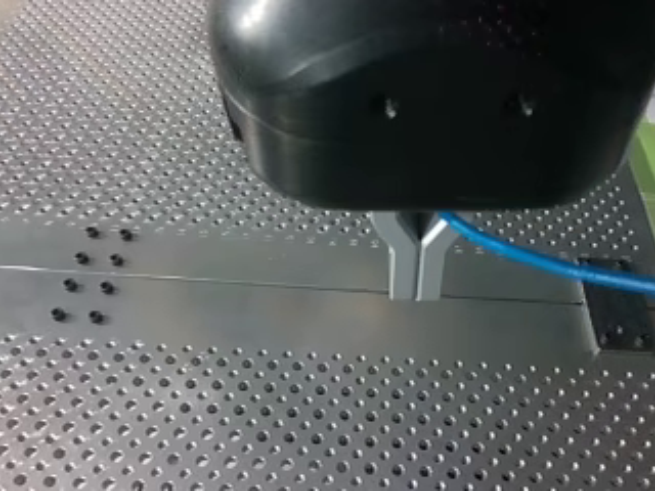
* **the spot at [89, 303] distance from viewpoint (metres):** 0.531
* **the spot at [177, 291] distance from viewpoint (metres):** 0.541
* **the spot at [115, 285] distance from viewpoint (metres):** 0.545
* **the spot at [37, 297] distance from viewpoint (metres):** 0.535
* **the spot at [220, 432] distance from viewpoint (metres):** 0.459
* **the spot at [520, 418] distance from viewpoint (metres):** 0.468
